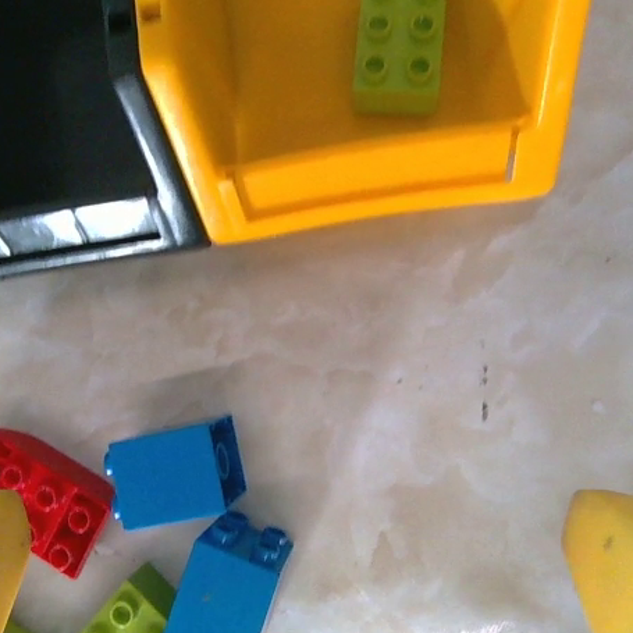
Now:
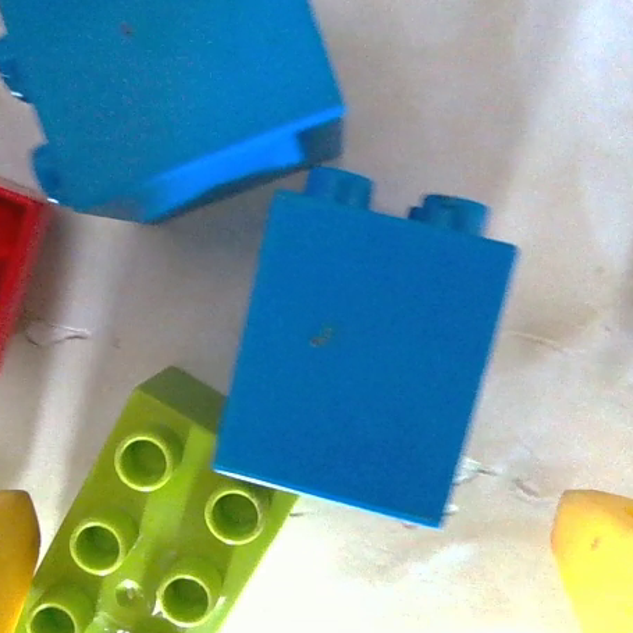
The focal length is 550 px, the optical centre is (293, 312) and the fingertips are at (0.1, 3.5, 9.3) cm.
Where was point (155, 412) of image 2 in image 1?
[130, 592]
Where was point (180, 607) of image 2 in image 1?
out of view
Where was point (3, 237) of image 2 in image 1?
[95, 523]
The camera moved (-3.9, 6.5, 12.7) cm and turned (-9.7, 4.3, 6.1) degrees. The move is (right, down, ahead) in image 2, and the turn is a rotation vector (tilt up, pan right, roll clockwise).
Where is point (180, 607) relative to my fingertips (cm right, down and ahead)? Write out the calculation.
Match in image 1: out of view, so can't triangulate
Depth ≈ 8.5 cm
Right of the camera = (x - centre x) * depth / focal length = (180 - 293) * 8.5 / 550 = -1.7 cm
Down from the camera = (y - centre y) * depth / focal length = (607 - 312) * 8.5 / 550 = 4.6 cm
From the fingertips = (right, down, depth) - fingertips = (-1.7, 4.6, 8.5) - (0.1, 3.5, 9.3) = (-1.8, 1.1, -0.8) cm
Between the fingers? yes
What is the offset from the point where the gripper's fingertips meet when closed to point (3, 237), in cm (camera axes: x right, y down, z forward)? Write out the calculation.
Match in image 1: (95, 523)
Lens distortion: small
Without the rotation = (95, 523) rotated by (9.7, -4.3, -6.1) degrees = (77, 447)
Shift in y = 447 - 237 = 210 px
Pixels from centre = 447 - 312 = 135 px
Depth = (focal length * move down - pixels from centre * move ahead) / shift = (550 * 6.5 - 135 * 12.7) / 210 = (3575 - 1714.5) / 210 = 1860.5 / 210 = 8.9 cm
Right of the camera = (x - centre x) * depth / focal length = (3 - 293) * 8.9 / 550 = -4.7 cm
Down from the camera = (y - centre y) * depth / focal length = (237 - 312) * 8.9 / 550 = -1.2 cm
From the fingertips = (right, down, depth) - fingertips = (-4.7, -1.2, 8.9) - (0.1, 3.5, 9.3) = (-4.8, -4.7, -0.4) cm
Between the fingers? no
